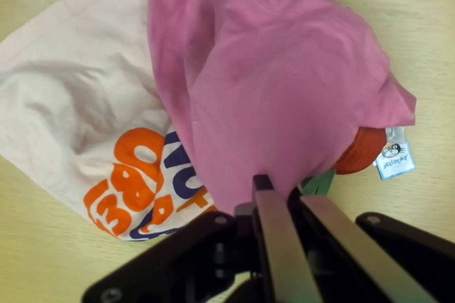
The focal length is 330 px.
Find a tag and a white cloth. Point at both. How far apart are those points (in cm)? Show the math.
Tag: at (395, 163), depth ≈ 32.1 cm
White cloth: at (55, 98), depth ≈ 33.2 cm
Gap across the image ≈ 34.0 cm
Depth gap = 33.2 - 32.1 = 1.1 cm
Distance = sqrt(gap across the image^2 + depth gap^2) = sqrt(34.0^2 + 1.1^2) = 34.0 cm
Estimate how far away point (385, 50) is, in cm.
30.3
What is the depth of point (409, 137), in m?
0.317
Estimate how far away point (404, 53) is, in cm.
30.2
